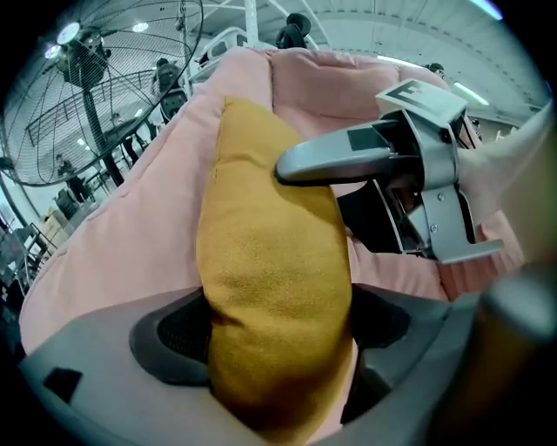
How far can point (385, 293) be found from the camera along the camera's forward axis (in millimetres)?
65

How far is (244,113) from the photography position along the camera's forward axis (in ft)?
0.337

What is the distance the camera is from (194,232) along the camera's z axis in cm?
11.3

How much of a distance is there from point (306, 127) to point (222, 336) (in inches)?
14.68

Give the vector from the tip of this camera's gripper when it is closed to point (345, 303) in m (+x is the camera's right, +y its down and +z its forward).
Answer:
(0.044, 0.010, -0.022)

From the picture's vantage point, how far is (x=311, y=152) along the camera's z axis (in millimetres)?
79

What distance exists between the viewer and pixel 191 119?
0.480 ft

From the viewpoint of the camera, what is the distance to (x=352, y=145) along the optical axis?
0.067 m

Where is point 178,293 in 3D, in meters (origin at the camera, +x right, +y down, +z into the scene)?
(-0.068, 0.047, 0.069)

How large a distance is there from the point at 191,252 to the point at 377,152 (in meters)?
0.159

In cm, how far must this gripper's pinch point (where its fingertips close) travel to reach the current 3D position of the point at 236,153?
11.5

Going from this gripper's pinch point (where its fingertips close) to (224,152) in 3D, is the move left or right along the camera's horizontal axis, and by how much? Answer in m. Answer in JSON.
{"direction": "left", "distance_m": 0.052}

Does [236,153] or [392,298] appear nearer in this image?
[392,298]

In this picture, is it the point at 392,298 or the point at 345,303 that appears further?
the point at 345,303

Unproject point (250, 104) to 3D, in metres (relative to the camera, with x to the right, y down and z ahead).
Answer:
(-0.033, -0.131, 0.113)

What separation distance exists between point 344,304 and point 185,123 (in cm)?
28.6

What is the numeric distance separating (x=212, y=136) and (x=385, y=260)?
0.363 m

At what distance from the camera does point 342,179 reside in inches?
3.26

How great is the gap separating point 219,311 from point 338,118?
0.412m

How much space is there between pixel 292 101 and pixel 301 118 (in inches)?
1.98

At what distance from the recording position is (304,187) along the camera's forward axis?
0.091m

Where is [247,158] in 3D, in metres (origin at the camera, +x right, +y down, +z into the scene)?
(-0.023, -0.046, 0.088)

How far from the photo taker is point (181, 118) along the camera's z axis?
0.460 ft
